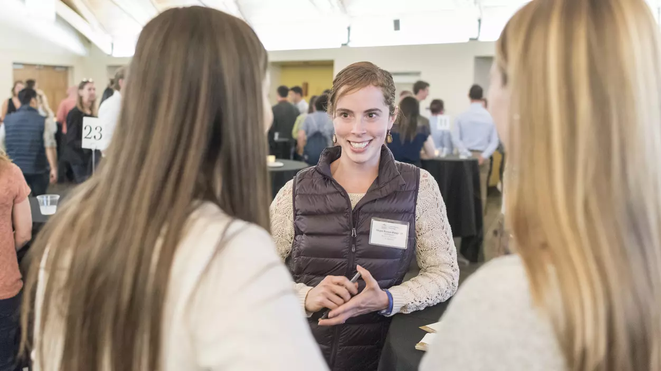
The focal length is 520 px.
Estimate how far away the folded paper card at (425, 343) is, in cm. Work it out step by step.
Opposite edges: (429, 332), (420, 350)
Actual size ~ 5.1 cm
Apparent size = sqrt((429 - 420)**2 + (350 - 332)**2) = 20 px
Depth = focal length * actual size / apparent size = 520 * 5.1 / 20 = 132.6 cm
